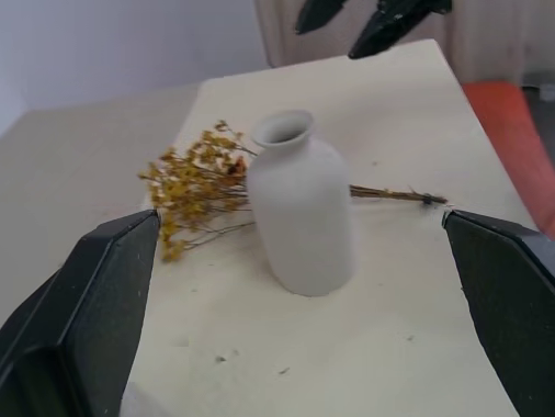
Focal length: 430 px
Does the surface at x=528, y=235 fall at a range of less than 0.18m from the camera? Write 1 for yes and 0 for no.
1
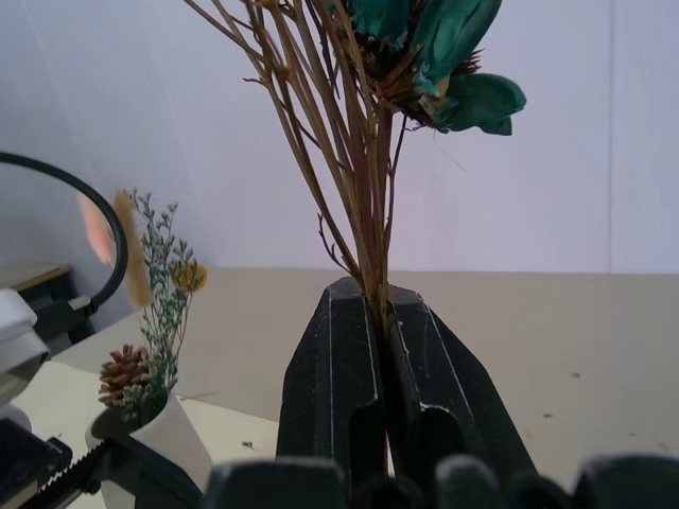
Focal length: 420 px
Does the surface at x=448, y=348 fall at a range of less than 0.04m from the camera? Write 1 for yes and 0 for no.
0
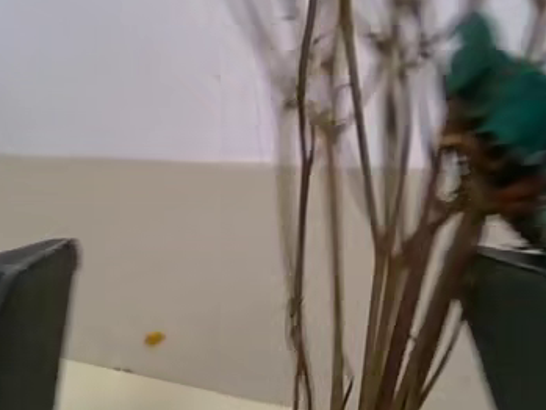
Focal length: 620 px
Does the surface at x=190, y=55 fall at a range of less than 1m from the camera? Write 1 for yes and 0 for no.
1
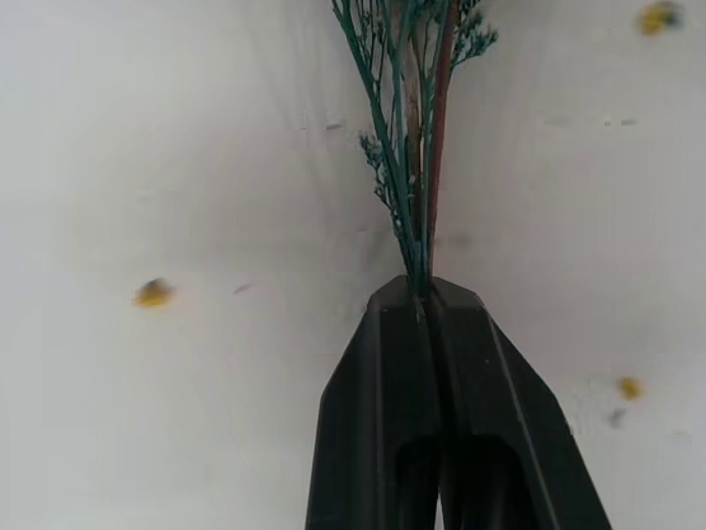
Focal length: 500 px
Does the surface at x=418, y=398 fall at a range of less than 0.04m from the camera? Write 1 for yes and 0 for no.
0
